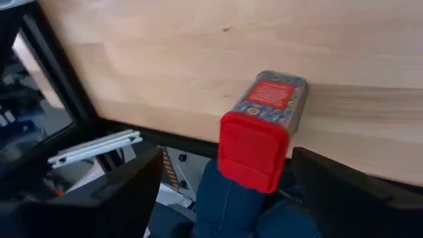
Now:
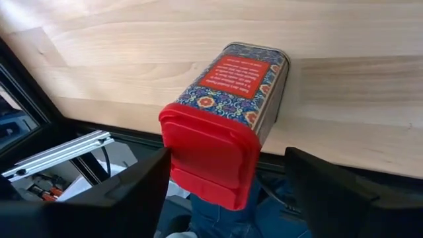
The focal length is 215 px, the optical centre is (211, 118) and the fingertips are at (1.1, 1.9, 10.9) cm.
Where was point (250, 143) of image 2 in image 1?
[284, 139]
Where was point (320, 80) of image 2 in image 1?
[331, 101]
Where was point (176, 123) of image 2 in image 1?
[234, 124]
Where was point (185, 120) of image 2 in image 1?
[240, 122]
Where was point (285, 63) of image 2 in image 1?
[305, 87]
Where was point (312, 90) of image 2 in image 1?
[324, 107]
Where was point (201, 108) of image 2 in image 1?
[251, 115]
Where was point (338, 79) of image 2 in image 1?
[345, 101]
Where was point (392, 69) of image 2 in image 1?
[383, 96]
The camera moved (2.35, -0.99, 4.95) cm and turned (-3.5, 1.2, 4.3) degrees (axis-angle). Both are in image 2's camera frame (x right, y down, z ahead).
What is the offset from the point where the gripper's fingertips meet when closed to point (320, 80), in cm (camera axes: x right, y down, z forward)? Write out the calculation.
Same point in image 1: (331, 101)
Lens distortion: small
Without the rotation = (331, 101) rotated by (3.5, -1.2, -4.3) degrees = (324, 79)
Parallax in x = 324 - 320 = 4 px, too small to triangulate
Estimated depth: about 13.9 cm
Right of the camera = (x - centre x) * depth / focal length = (320 - 211) * 13.9 / 215 = 7.0 cm
Down from the camera = (y - centre y) * depth / focal length = (80 - 118) * 13.9 / 215 = -2.5 cm
Offset = (right, down, depth) - fingertips = (7.0, -2.5, 13.9) - (1.1, 1.9, 10.9) = (5.9, -4.4, 3.0) cm
Between the fingers? no
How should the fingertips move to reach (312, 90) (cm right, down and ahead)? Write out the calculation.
Same point in image 1: (324, 107)
Lens distortion: small
Without the rotation = (324, 107) rotated by (3.5, -1.2, -4.3) degrees = (317, 86)
Parallax in x = 317 - 312 = 5 px, too small to triangulate
Estimated depth: about 14.5 cm
Right of the camera = (x - centre x) * depth / focal length = (312 - 211) * 14.5 / 215 = 6.8 cm
Down from the camera = (y - centre y) * depth / focal length = (90 - 118) * 14.5 / 215 = -1.9 cm
Offset = (right, down, depth) - fingertips = (6.8, -1.9, 14.5) - (1.1, 1.9, 10.9) = (5.7, -3.8, 3.6) cm
Between the fingers? no
